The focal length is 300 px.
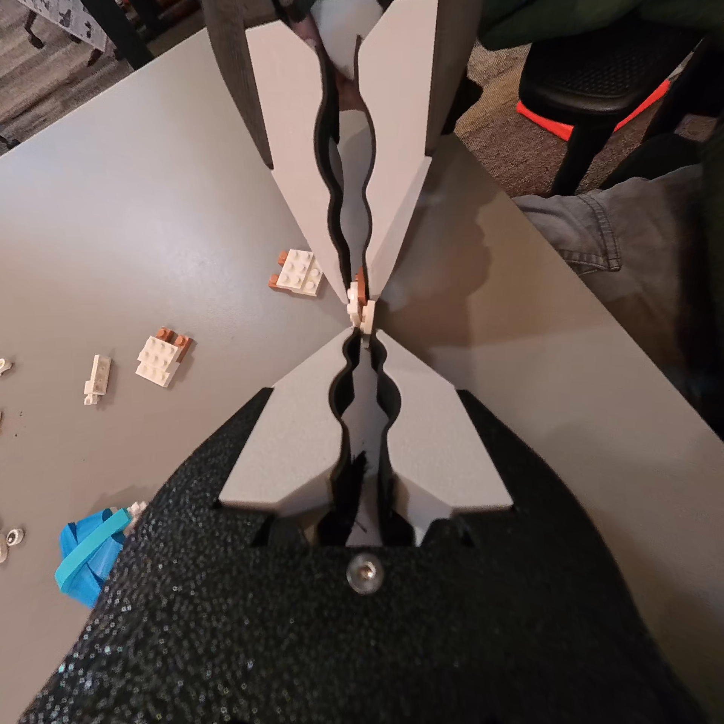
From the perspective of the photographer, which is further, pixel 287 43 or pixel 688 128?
pixel 688 128

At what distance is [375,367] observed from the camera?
12.6 centimetres

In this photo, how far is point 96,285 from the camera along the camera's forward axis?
220 mm

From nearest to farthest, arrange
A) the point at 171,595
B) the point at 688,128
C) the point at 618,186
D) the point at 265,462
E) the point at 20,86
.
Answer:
1. the point at 171,595
2. the point at 265,462
3. the point at 618,186
4. the point at 688,128
5. the point at 20,86

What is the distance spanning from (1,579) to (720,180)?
463 mm

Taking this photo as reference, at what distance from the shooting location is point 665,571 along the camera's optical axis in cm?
10.8

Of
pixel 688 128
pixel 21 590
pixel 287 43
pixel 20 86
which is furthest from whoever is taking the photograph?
pixel 20 86

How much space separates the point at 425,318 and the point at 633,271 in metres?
0.181

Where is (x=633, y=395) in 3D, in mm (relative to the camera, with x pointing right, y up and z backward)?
(112, -14, -125)

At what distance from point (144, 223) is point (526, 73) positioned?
274mm

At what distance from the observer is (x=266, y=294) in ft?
0.602

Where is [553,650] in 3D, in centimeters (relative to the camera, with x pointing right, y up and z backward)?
(2.7, -4.0, -4.2)

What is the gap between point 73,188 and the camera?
0.262 metres

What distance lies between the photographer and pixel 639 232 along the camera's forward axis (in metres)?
0.223

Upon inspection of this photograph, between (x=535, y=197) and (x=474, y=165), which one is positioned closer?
(x=474, y=165)

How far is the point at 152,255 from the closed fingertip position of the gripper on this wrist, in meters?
0.173

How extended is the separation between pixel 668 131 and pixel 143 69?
2.117 ft

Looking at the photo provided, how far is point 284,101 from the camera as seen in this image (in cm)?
11.1

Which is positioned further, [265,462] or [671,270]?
[671,270]

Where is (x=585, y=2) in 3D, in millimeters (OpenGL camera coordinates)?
(109, 176, -149)

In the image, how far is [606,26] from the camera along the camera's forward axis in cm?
16.7

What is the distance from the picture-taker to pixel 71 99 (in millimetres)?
1750

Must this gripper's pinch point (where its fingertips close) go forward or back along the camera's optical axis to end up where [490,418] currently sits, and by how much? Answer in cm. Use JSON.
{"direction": "back", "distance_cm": 6.7}

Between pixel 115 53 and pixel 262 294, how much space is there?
2722 mm

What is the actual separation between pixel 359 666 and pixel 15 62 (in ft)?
12.284

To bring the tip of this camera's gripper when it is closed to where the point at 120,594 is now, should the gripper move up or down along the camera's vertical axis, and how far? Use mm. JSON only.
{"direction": "down", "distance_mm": 53}

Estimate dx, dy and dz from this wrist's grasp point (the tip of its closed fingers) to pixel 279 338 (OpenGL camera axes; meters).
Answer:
(-0.047, -0.002, -0.020)
